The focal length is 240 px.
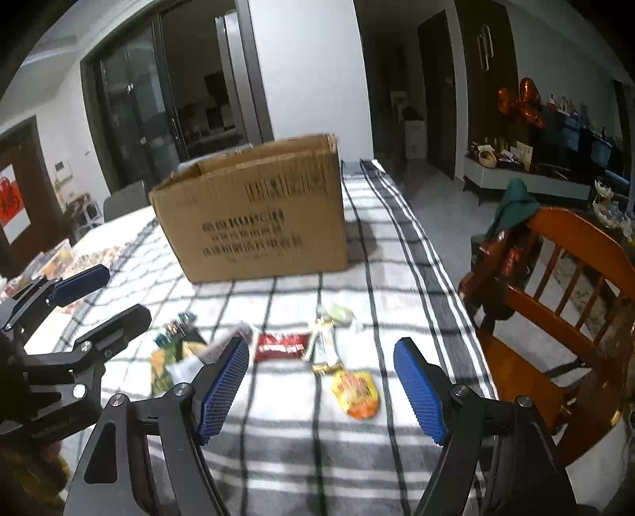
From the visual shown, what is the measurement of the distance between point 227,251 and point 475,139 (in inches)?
100.87

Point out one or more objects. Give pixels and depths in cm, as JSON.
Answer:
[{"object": "red packet", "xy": [281, 347], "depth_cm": 21.5}, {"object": "open cardboard box", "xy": [254, 214], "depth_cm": 25.5}, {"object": "orange sachet", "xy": [356, 393], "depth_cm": 17.1}, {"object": "black-and-white checked cloth", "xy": [401, 253], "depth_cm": 32.1}]

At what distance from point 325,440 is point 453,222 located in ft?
6.33

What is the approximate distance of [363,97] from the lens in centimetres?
113.5

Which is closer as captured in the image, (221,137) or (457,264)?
(457,264)

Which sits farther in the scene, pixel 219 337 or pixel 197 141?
pixel 197 141

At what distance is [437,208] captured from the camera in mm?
1905

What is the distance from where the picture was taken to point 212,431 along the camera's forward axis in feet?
0.22

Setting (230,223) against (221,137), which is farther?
(221,137)

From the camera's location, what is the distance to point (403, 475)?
12.6 cm

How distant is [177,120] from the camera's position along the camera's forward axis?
1.27 m

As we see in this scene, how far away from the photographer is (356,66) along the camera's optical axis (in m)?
1.00

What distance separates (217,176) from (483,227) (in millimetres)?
1977

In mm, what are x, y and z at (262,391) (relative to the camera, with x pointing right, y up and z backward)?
(-53, -107, -199)

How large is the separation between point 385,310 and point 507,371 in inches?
13.51

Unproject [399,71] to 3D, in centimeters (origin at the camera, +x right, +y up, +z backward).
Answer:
(110.9, 285.2, -244.5)

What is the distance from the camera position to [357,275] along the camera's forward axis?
30.0 centimetres

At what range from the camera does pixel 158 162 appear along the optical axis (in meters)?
1.46
